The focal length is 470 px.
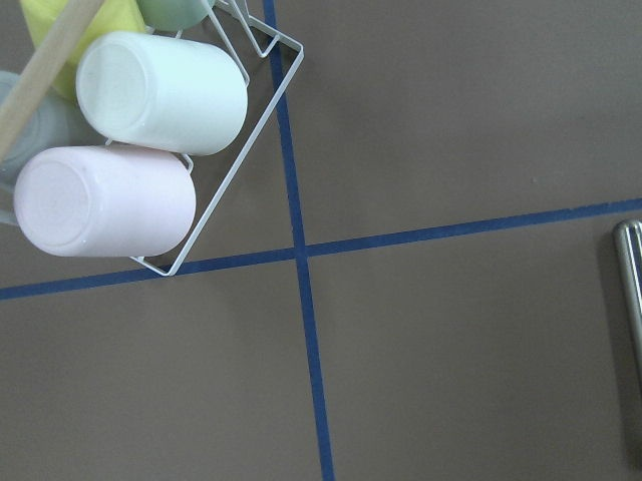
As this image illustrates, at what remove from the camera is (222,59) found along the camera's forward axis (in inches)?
11.90

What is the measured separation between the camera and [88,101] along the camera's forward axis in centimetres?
25.7

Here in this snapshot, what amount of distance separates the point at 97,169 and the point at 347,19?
0.28 metres

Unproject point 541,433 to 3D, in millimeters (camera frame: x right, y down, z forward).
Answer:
(181, 157, 384)

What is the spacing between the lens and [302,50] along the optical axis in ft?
1.33

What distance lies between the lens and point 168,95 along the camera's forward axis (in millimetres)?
253

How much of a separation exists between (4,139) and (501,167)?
0.36m

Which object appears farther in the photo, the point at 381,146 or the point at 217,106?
the point at 381,146

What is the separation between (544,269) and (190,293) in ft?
0.99

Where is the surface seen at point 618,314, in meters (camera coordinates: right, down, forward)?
(0.250, 0.060, 0.391)

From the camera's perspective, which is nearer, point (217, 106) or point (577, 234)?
point (217, 106)

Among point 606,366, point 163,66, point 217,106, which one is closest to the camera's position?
point 163,66

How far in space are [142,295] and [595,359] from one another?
1.261 ft

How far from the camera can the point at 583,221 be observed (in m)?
0.40

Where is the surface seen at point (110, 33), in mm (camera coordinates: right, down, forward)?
(-113, -113, 250)

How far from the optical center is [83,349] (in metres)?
0.40

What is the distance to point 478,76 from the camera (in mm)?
411

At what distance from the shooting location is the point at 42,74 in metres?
0.24

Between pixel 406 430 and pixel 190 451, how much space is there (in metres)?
0.18

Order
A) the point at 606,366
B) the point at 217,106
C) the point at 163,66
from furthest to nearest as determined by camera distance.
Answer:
the point at 606,366, the point at 217,106, the point at 163,66

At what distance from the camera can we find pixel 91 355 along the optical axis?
1.293ft

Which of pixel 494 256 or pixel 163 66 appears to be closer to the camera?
pixel 163 66

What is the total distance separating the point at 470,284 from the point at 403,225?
0.246 feet
